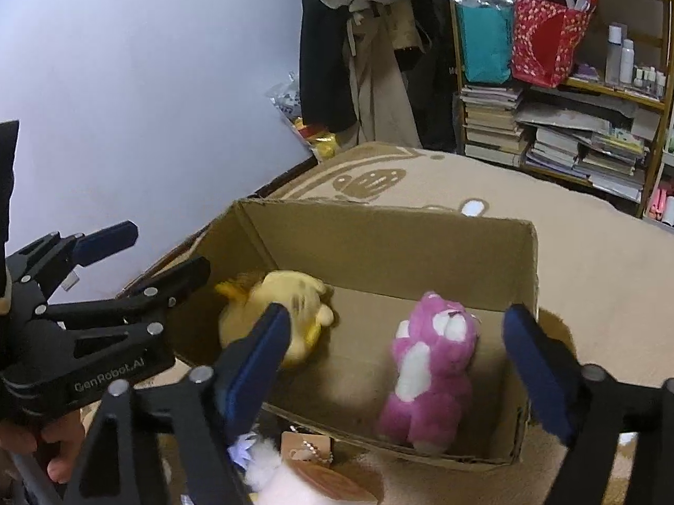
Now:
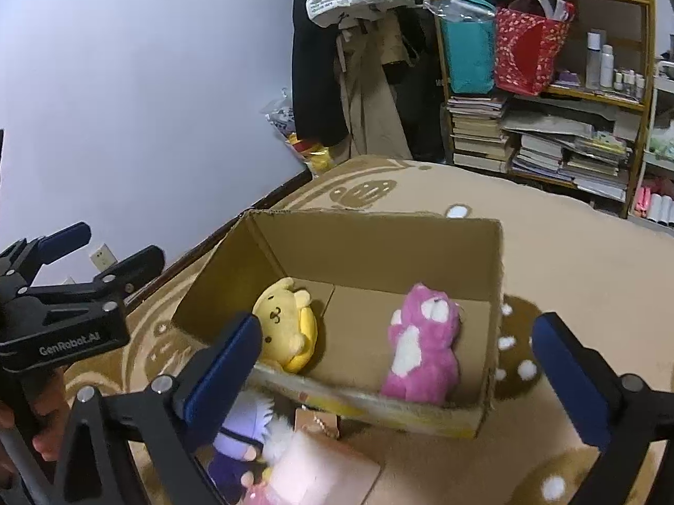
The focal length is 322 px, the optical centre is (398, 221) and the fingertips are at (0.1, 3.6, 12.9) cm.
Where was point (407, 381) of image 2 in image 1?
[413, 408]
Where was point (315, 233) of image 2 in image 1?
[313, 226]
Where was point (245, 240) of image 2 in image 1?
[233, 231]
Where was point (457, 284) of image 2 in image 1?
[478, 293]
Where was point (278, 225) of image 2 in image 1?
[270, 216]
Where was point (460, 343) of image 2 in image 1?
[475, 363]
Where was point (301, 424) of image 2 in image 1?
[288, 449]
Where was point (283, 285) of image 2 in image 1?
[278, 280]
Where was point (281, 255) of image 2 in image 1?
[273, 249]
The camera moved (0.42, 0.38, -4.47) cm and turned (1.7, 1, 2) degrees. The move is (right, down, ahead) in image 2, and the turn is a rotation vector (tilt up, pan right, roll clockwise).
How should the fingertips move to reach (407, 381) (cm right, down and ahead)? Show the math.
Same point in image 1: (413, 408)
Lens distortion: too large to triangulate
Depth by eye ≈ 22.3 cm
Right of the camera ≈ 0.7 cm
Down from the camera ≈ 12.1 cm
Offset = (right, down, depth) - fingertips = (0.7, 12.1, 22.3) - (0.1, 3.6, 12.9) = (0.6, 8.5, 9.4) cm
Between the fingers? no
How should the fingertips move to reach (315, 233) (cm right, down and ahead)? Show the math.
Same point in image 1: (313, 226)
Lens distortion: small
Without the rotation = (313, 226) rotated by (-1.7, -1, -2) degrees = (307, 239)
Shift in x = 307 - 315 = -8 px, too small to triangulate
Depth by eye ≈ 29.7 cm
Right of the camera = (x - centre x) * depth / focal length = (315 - 398) * 29.7 / 322 = -7.7 cm
Down from the camera = (y - centre y) * depth / focal length = (233 - 221) * 29.7 / 322 = 1.1 cm
Offset = (right, down, depth) - fingertips = (-7.7, 1.1, 29.7) - (0.1, 3.6, 12.9) = (-7.8, -2.5, 16.8) cm
Between the fingers? no
